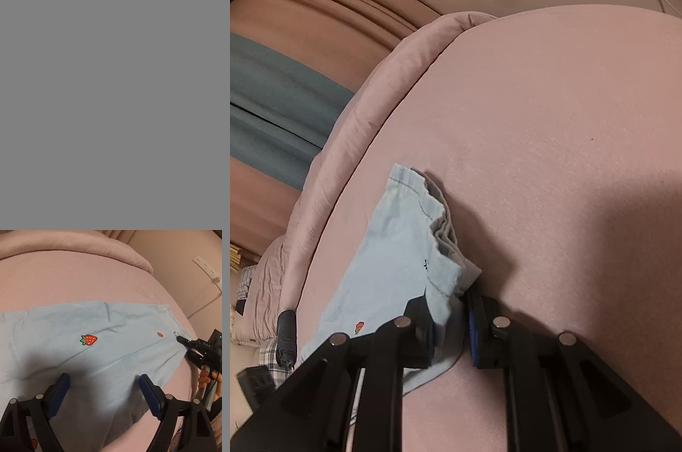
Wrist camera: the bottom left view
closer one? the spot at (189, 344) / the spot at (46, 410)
The spot at (46, 410)
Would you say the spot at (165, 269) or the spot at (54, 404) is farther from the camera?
The spot at (165, 269)
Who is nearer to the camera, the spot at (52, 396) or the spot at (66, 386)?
The spot at (52, 396)
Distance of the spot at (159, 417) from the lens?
58 millimetres
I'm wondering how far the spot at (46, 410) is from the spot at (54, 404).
10 millimetres
